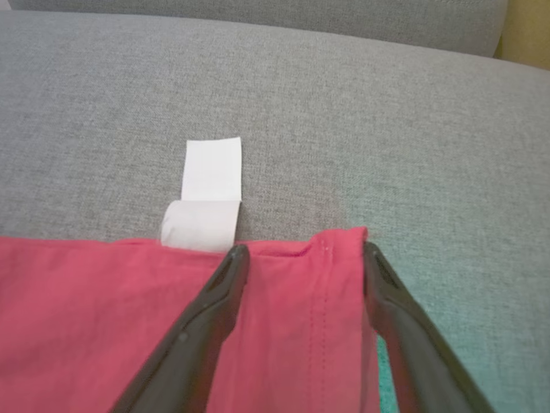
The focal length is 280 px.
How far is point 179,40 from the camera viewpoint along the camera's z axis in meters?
0.179

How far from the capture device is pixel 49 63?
16.8 centimetres

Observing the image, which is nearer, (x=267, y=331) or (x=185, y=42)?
(x=267, y=331)

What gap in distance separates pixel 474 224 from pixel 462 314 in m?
0.041

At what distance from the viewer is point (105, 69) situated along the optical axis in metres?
0.164

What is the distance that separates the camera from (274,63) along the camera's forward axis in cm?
16.7

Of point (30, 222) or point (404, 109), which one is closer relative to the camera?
point (30, 222)

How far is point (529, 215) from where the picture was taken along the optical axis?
0.396 feet

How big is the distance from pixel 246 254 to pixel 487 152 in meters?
0.132

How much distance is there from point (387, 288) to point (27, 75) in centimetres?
21.0

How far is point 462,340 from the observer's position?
99 millimetres

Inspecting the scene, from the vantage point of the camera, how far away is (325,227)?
0.118 meters

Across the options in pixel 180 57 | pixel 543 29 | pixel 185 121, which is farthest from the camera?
pixel 543 29

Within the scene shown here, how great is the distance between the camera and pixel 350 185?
0.127m

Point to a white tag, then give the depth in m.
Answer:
(209, 195), 0.124 m

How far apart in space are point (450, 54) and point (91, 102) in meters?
0.213

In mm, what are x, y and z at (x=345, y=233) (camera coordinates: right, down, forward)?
(29, 11, 113)

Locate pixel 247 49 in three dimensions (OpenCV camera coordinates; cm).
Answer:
(-1.6, -9.2, 17.4)
